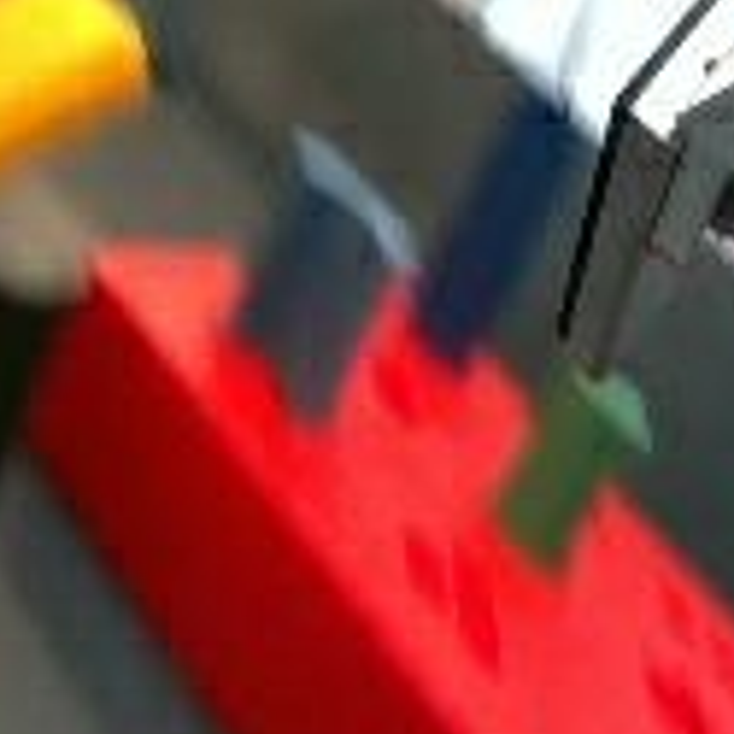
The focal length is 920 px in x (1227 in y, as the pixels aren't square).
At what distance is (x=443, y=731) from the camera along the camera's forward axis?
22.2cm

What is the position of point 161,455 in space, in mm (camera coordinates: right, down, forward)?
(-57, 18, 254)

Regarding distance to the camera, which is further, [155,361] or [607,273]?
[155,361]

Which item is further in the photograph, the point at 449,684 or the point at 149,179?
the point at 149,179

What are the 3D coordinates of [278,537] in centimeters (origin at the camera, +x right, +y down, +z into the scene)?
(-2.3, 3.3, 23.9)

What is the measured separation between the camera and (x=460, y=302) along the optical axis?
39.3cm

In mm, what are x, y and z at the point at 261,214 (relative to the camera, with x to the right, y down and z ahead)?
(-67, -73, 571)

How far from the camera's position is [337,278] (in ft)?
0.911

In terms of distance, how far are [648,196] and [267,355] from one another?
0.189 meters

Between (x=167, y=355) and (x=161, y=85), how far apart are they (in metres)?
0.412

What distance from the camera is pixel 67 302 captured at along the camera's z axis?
18.9cm

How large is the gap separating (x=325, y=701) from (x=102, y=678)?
0.057 m

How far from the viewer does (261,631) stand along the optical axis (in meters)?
0.243

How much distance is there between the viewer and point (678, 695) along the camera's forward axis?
0.326m

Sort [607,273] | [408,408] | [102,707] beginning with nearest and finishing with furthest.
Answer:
[607,273] < [102,707] < [408,408]

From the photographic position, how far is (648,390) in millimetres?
557

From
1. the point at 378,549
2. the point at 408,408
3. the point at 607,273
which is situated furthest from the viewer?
the point at 408,408

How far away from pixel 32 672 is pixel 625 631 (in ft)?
0.654

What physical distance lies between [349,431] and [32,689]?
4.48 inches

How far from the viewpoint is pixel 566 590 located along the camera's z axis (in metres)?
0.320

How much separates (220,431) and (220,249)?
250 millimetres

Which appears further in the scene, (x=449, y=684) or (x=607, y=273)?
(x=449, y=684)

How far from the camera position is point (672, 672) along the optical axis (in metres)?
0.327
